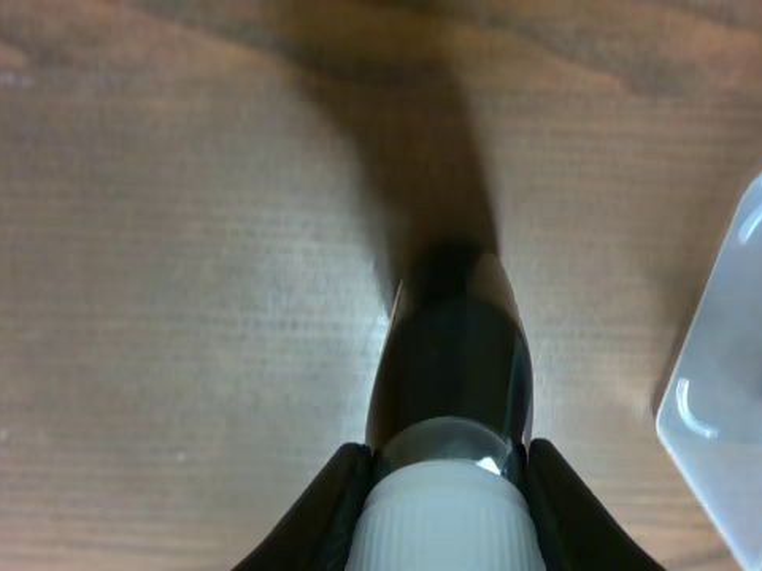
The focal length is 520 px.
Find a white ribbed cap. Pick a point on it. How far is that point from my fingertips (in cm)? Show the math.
Where the fingertips would meet: at (427, 468), depth: about 9.5 cm
White ribbed cap: at (445, 522), depth: about 7.0 cm
Ahead = object depth - fingertip depth = 7.0 - 9.5 = -2.5 cm
Right of the fingertips: about 0.3 cm
Down from the fingertips: about -0.2 cm
Distance = sqrt(ahead^2 + right^2 + down^2) = sqrt((-2.5)^2 + 0.3^2 + (-0.2)^2) = 2.5 cm
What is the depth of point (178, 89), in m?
0.138
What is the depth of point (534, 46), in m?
0.141
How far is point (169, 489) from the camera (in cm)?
19.0
